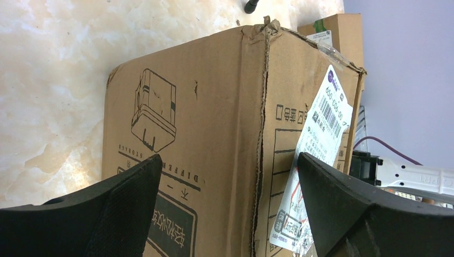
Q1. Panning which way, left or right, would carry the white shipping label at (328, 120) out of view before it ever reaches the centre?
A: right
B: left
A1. B

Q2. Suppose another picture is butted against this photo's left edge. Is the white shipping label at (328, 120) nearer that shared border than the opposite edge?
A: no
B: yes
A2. A

